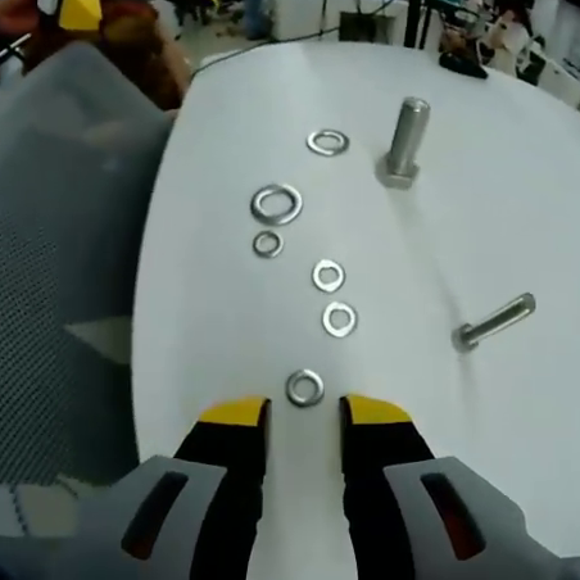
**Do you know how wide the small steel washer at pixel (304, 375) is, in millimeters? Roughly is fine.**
19

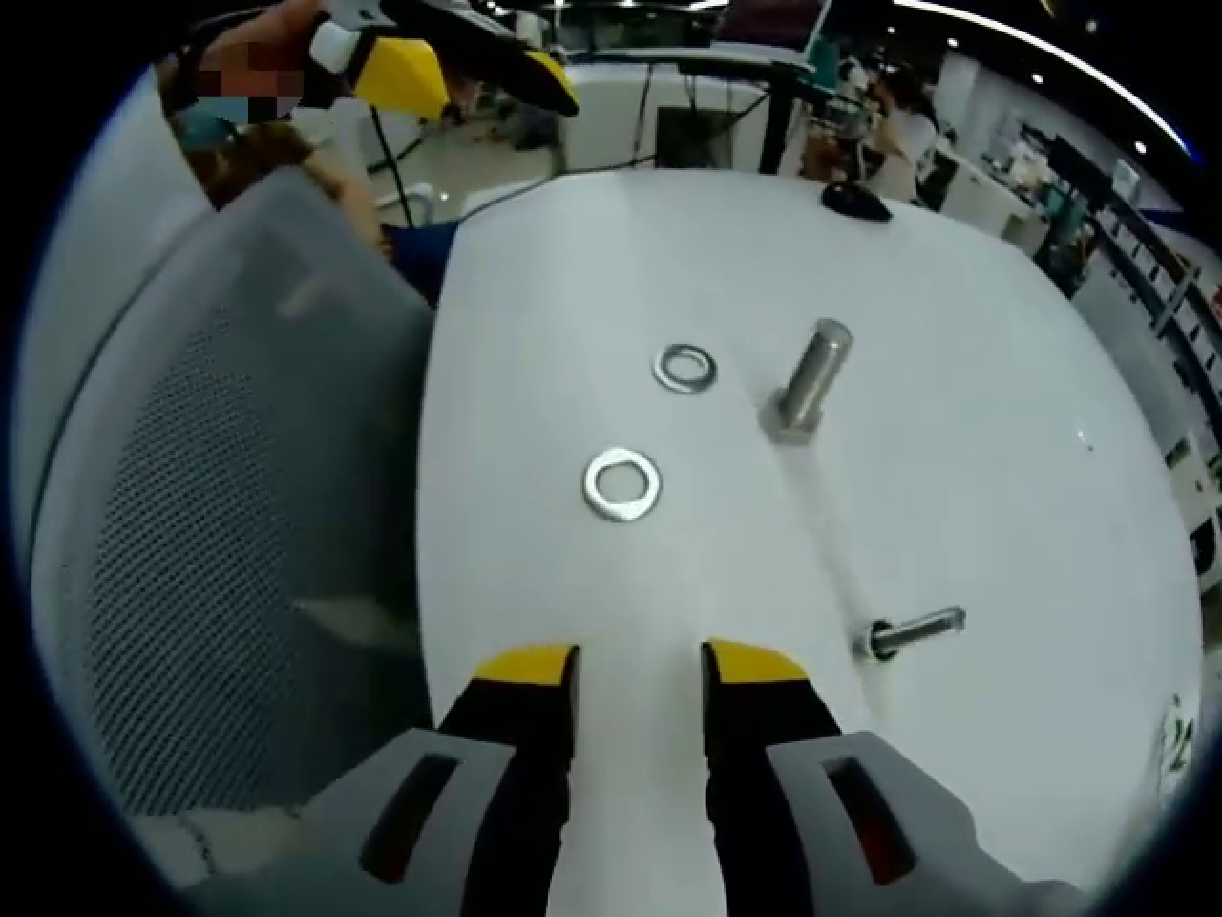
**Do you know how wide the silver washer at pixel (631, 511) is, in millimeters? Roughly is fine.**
36

